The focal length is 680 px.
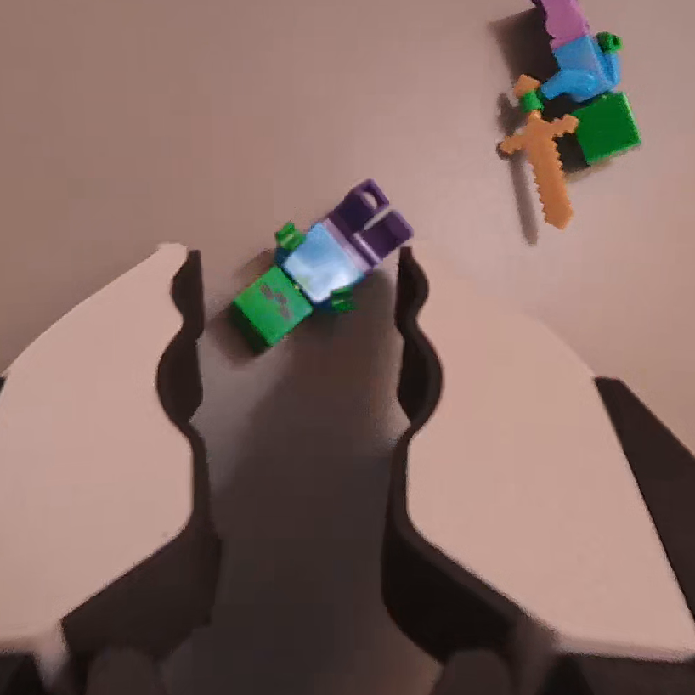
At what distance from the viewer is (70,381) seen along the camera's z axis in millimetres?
90

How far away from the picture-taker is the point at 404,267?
0.119 metres

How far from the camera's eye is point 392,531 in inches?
3.03

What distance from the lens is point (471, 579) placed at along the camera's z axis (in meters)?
0.070

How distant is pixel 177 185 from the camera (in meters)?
0.145

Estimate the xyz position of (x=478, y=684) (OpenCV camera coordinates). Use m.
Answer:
(0.011, 0.028, 0.061)

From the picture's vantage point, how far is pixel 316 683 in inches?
5.70

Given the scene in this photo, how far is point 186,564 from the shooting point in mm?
72

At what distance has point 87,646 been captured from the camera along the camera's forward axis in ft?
0.214

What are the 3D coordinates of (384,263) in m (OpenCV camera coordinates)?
(0.007, -0.019, 0.154)

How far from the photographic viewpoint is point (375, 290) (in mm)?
153
